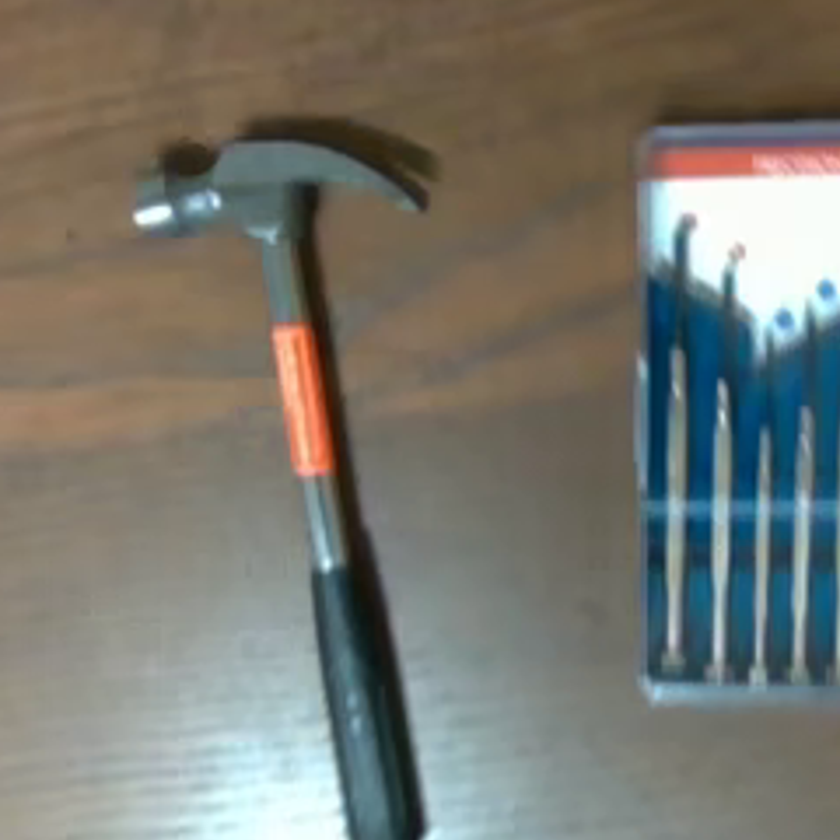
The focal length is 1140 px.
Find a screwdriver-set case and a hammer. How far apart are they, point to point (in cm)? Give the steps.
Screwdriver-set case: at (799, 215), depth ≈ 26.0 cm
Hammer: at (260, 180), depth ≈ 26.0 cm
Offset in the image plane ≈ 12.4 cm
Depth offset = 26.0 - 26.0 = 0.0 cm
Total distance = √(offset in the image plane² + depth offset²) = √(12.4² + 0.0²) = 12.4 cm
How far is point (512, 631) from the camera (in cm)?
28.4
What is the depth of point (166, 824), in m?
0.30
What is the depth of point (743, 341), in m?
0.26
